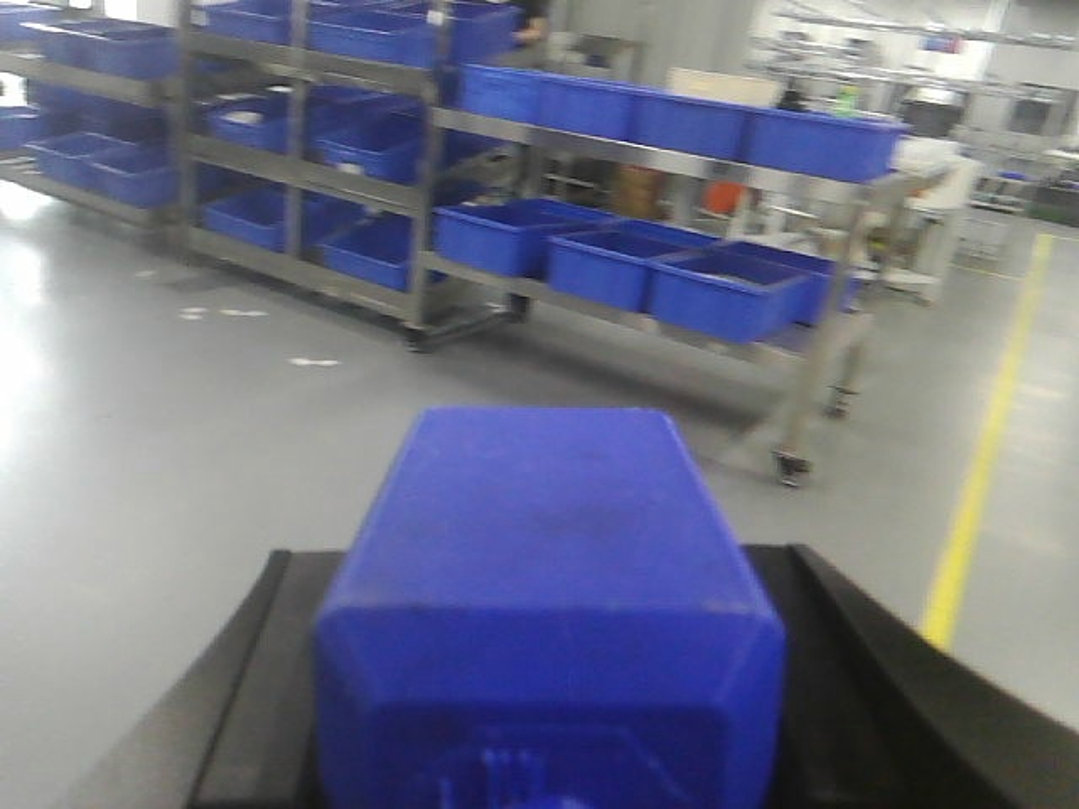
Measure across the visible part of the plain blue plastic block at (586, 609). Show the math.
Actual span: about 4.0 cm
Opposite edges: (322, 609), (773, 609)
Span in pixels = 773 - 322 = 451 px
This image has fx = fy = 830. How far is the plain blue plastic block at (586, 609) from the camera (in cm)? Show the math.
Depth = focal length * actual span / span in pixels = 830 * 4.0 / 451 = 7.4 cm
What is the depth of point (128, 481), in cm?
200.2
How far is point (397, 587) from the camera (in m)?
0.078
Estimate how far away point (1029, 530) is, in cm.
226.6
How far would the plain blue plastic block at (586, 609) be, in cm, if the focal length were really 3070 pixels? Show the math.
Depth = focal length * actual span / span in pixels = 3070 * 4.0 / 451 = 27.2 cm
